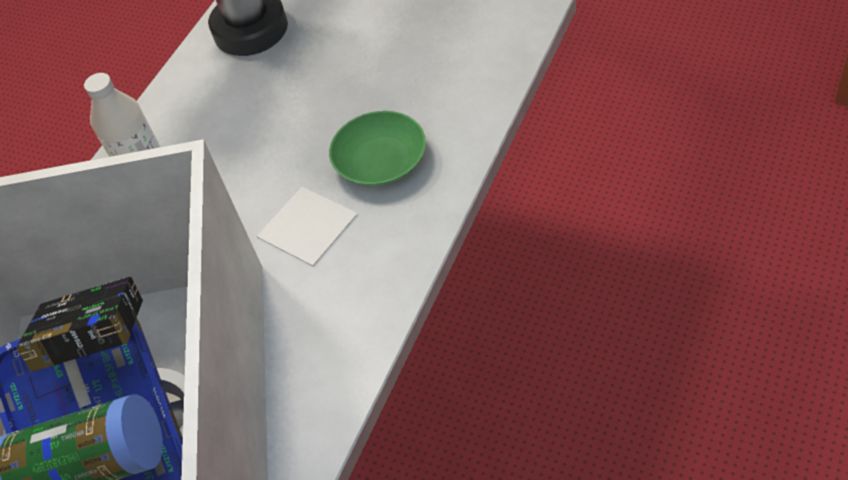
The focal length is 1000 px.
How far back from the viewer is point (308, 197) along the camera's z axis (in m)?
1.218

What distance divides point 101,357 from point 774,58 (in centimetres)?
161.5

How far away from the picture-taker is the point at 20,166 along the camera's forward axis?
2215 millimetres

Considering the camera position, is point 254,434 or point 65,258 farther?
point 65,258

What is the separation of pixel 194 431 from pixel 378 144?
547mm

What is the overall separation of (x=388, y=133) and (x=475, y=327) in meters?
0.632

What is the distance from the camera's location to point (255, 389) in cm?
102.1

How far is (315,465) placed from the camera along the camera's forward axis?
3.297 feet

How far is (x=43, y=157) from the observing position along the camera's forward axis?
2222 millimetres

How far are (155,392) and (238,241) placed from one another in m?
0.186

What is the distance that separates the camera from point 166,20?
2.453 metres

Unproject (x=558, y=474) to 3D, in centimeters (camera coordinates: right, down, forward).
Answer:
(21.7, 37.9, 161.1)

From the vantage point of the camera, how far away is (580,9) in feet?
7.445

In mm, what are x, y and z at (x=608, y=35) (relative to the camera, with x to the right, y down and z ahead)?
(408, -452, 2206)

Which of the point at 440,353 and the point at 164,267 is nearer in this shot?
the point at 164,267

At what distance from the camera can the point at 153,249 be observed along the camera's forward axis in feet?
3.610

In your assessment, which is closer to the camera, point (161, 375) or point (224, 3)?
point (161, 375)
